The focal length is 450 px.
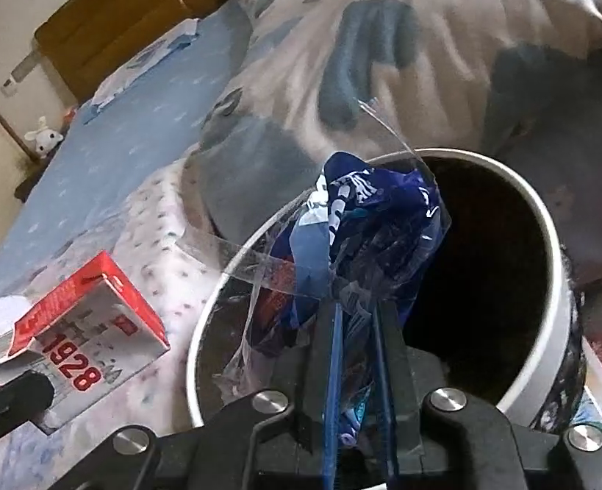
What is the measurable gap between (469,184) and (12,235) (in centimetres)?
147.1

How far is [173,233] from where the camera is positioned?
42.1 cm

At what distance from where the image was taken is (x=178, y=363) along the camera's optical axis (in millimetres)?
284

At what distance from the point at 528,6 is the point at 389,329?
32.1cm

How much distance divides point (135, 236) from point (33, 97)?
8.152ft

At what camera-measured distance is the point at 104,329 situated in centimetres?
17.9

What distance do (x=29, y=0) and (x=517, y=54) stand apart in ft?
8.734

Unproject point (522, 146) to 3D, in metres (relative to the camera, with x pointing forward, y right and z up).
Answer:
(0.406, 0.221, 0.095)

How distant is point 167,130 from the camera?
3.284 ft

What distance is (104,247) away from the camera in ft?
1.607

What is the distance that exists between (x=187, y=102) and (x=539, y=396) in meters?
1.092

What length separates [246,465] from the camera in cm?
6.7

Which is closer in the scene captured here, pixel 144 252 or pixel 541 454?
pixel 541 454

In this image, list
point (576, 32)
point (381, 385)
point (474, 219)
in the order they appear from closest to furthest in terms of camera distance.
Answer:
point (381, 385), point (474, 219), point (576, 32)

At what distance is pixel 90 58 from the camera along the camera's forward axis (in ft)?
7.029

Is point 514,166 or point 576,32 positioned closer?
point 576,32

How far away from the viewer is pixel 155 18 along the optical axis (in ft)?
6.763

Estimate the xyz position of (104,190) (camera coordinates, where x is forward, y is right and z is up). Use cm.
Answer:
(98.3, -46.2, 11.7)

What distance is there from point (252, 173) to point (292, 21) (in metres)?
0.324

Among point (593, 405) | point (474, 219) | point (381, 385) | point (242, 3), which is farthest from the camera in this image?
point (242, 3)

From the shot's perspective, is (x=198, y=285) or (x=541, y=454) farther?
(x=198, y=285)

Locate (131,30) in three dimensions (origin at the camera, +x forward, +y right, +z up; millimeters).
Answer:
(2083, -928, 1094)

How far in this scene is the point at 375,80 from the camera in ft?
1.165
